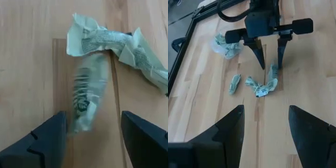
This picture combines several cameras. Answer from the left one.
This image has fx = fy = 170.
- Please state the horizontal and vertical adjustment that aligns the gripper's axis with the crumpled Stevia sachet at column 85, row 97.
- Left 0.8 cm, then up 1.5 cm.
- What's the z-distance of the crumpled Stevia sachet at column 85, row 97 from the camera?
1: 10.5 cm 2: 6.3 cm 3: 3.8 cm
- 1: 10.5 cm
